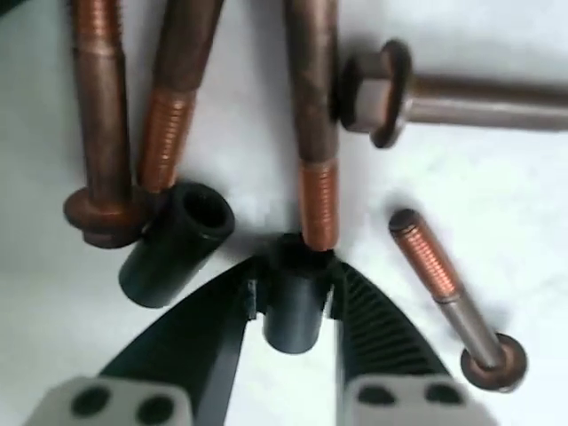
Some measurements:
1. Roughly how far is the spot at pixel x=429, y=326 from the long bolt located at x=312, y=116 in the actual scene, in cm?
approx. 9.3 cm
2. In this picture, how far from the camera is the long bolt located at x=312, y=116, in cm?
approx. 9.1 cm
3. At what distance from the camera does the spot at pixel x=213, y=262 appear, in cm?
approx. 13.6 cm
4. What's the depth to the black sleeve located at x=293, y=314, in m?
approx. 0.119 m
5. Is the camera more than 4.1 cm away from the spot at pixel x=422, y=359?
yes
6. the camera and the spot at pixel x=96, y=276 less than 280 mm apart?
yes
